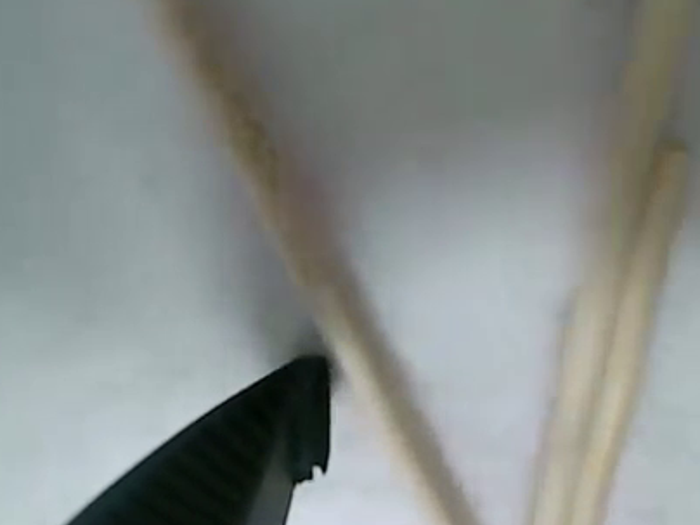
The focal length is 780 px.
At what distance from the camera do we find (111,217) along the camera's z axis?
0.110 meters

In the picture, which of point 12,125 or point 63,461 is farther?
point 63,461

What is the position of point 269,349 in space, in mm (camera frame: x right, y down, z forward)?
(-12, 13, 118)

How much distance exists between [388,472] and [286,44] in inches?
2.76

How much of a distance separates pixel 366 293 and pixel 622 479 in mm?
53

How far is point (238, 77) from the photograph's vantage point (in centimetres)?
9.9

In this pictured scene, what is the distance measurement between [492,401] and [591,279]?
25mm

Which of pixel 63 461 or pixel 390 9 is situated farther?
pixel 63 461

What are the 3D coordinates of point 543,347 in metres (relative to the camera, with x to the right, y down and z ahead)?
(0.028, 0.013, 0.114)

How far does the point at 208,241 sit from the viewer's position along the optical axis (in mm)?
110

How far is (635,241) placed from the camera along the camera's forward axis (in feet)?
0.341

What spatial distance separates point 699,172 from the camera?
99 millimetres

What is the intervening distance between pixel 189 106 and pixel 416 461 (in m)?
0.066

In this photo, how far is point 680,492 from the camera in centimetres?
12.5

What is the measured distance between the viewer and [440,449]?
0.124 metres

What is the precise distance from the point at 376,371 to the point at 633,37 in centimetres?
5.8

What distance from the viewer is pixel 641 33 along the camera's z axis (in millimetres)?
91

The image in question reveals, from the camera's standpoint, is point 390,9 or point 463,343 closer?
point 390,9

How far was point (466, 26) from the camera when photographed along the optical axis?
0.093 metres

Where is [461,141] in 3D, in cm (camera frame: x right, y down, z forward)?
(1.4, -1.5, 10.0)

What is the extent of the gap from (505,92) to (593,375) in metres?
0.045
